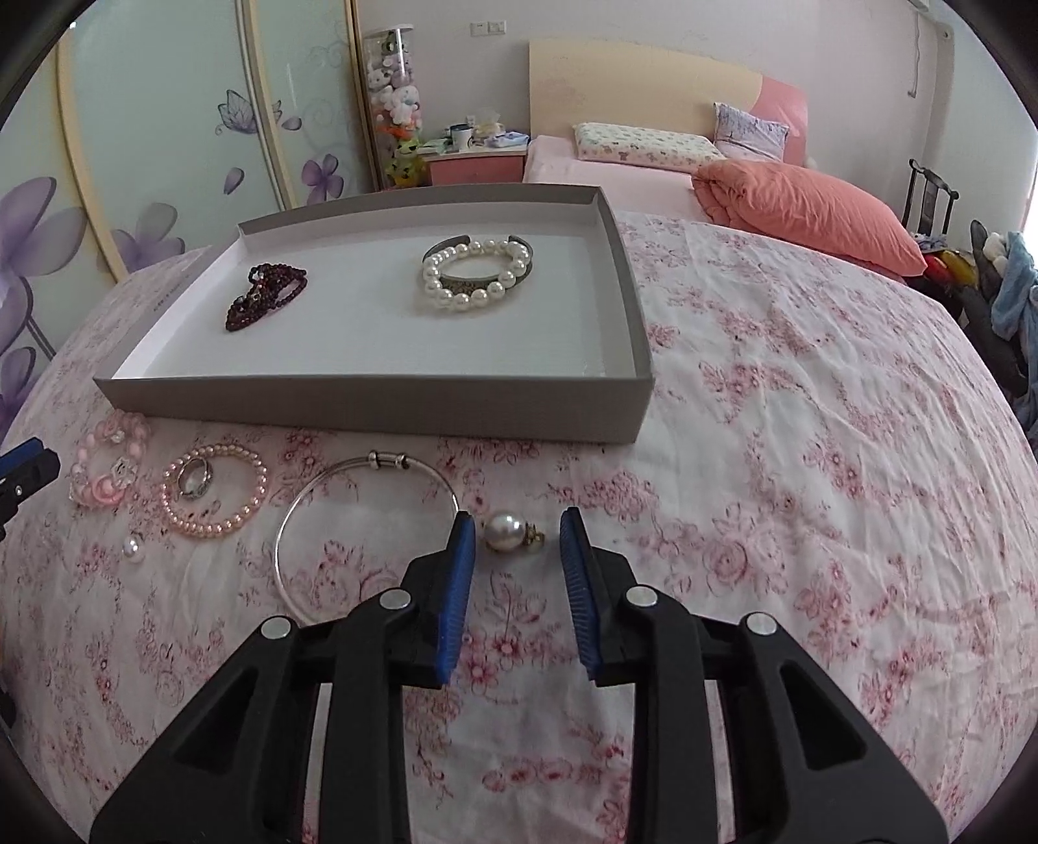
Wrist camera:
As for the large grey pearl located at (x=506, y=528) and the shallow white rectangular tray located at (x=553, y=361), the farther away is the shallow white rectangular tray.
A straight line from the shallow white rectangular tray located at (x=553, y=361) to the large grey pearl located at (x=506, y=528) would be 8 cm long.
